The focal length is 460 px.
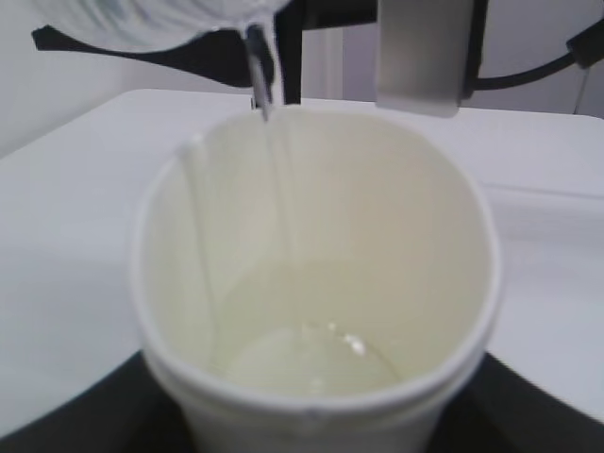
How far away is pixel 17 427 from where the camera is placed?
0.688ft

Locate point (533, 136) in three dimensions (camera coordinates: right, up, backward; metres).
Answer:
(0.227, 0.073, -0.459)

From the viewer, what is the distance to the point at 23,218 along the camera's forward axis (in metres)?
0.360

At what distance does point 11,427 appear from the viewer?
0.209m

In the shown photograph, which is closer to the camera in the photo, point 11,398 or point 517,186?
point 11,398

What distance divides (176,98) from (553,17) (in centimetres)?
95.5

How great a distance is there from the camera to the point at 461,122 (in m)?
0.497

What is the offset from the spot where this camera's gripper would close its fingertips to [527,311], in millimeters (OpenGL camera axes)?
(123, -21, -142)

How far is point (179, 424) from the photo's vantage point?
0.084m

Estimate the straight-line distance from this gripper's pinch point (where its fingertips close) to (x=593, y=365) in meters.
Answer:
0.182

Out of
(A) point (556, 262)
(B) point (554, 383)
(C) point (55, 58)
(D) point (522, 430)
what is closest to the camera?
(D) point (522, 430)

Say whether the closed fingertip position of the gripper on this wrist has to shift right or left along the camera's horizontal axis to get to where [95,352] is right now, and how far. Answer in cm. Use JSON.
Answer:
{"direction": "left", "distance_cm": 11.1}

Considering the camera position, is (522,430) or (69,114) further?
(69,114)

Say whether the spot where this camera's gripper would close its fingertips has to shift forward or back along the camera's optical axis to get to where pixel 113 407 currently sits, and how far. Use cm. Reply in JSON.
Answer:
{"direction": "back", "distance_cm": 4.7}

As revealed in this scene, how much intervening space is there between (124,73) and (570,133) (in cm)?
53.1

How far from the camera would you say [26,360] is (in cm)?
24.1

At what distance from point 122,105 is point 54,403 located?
42.9cm

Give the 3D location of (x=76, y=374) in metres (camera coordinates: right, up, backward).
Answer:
(-0.112, -0.081, -0.233)

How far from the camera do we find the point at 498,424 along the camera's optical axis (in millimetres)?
67

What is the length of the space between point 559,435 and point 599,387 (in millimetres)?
194

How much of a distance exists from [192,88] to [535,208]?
1.712 feet

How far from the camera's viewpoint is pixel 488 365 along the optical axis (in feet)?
0.280

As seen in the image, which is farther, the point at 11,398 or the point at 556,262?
the point at 556,262

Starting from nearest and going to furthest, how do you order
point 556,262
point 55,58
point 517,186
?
1. point 556,262
2. point 517,186
3. point 55,58

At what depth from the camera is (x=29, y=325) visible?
0.864ft

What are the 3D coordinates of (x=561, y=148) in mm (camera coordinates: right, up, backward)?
(240, 58, -435)

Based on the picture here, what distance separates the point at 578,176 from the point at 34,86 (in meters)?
0.531
